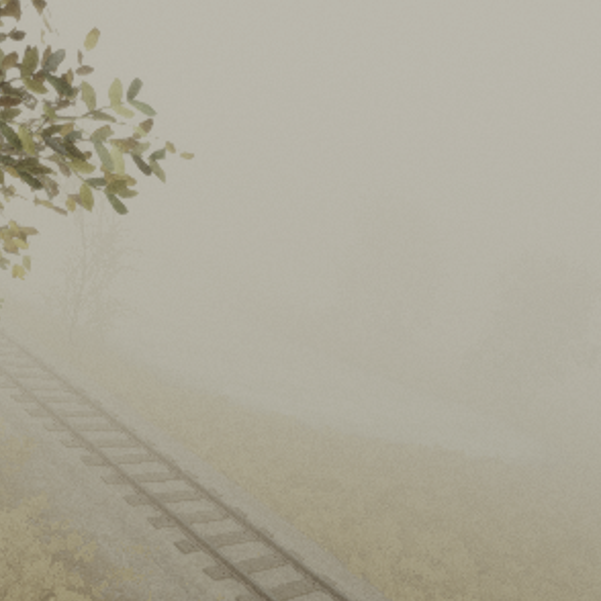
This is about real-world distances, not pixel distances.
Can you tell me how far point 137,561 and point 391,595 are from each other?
556cm

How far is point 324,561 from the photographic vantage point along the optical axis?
14125 mm

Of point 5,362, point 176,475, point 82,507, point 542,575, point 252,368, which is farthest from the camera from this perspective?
point 252,368

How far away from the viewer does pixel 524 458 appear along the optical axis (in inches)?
1321

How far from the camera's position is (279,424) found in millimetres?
24613

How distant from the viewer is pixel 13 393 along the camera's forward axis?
18452 mm

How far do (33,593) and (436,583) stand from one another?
30.7ft

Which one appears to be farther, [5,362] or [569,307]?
[569,307]

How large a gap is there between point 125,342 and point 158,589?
70.8ft

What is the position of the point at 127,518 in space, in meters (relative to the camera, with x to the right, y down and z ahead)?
(-3.58, 4.57, 13.32)

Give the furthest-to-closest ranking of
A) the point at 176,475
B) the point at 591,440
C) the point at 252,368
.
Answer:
the point at 591,440 → the point at 252,368 → the point at 176,475

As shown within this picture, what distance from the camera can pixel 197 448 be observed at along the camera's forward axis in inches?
767

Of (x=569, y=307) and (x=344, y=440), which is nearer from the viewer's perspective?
(x=344, y=440)

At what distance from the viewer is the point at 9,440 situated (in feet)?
47.2

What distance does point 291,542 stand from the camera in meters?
14.4

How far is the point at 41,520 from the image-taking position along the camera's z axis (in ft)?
41.5

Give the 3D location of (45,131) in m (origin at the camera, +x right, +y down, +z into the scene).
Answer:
(-1.02, -0.65, 2.86)

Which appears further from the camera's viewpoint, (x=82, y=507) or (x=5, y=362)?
(x=5, y=362)

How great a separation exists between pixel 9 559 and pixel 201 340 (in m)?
26.9

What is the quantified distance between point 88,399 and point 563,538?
15921mm
